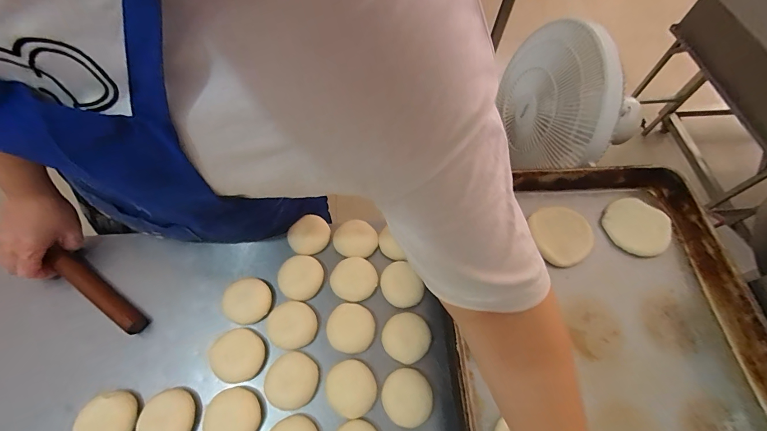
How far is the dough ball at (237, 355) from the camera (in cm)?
47.6
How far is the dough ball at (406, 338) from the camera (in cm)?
49.0
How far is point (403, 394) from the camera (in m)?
0.451
